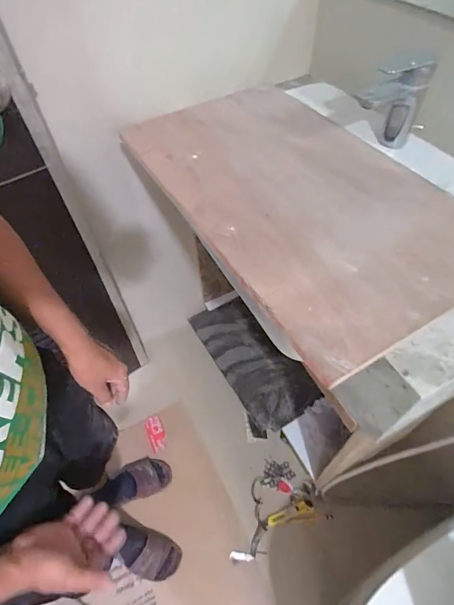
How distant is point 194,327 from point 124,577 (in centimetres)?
78.8

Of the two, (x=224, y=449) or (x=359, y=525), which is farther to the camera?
(x=224, y=449)

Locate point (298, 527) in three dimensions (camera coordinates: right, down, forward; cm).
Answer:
(20.4, 64.9, 103.4)

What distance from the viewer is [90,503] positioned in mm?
524

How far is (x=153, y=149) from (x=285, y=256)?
33.2cm

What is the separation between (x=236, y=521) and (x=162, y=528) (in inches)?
8.70

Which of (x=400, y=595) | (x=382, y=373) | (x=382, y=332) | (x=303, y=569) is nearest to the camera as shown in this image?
(x=382, y=332)

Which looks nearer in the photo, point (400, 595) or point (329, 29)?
point (400, 595)

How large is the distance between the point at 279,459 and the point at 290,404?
0.586ft

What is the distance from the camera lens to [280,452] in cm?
115.6

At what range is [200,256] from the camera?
123.8cm

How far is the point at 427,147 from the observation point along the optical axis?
0.60 m

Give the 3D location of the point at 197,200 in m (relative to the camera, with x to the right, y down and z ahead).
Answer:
(-0.045, -0.156, 0.552)

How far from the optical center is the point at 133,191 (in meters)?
0.98

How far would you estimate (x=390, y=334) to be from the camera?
408 millimetres

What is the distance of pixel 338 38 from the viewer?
0.78m

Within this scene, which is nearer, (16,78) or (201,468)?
(16,78)

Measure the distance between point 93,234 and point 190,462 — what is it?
0.79 meters

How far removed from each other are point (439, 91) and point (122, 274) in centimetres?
90.6

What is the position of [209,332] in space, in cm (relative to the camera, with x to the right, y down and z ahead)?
(-6.6, 11.5, 135.2)

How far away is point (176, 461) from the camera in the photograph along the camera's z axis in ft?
3.86

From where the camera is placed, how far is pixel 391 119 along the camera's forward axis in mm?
605

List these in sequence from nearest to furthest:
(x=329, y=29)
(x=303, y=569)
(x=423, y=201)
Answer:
(x=423, y=201) < (x=329, y=29) < (x=303, y=569)
